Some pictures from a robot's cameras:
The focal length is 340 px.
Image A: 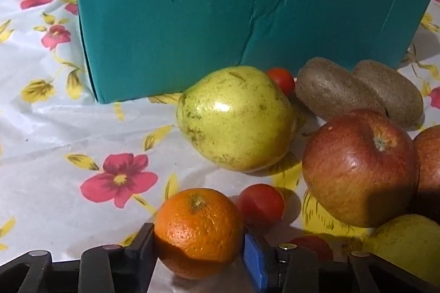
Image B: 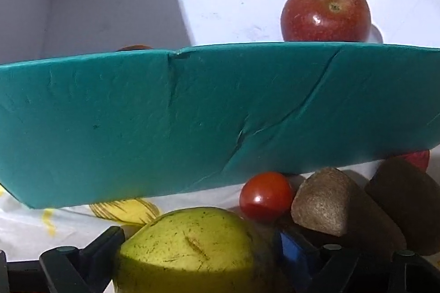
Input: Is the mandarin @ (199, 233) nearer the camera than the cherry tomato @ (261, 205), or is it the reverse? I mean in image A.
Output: mandarin
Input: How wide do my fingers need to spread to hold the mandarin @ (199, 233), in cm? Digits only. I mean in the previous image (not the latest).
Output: 3.6
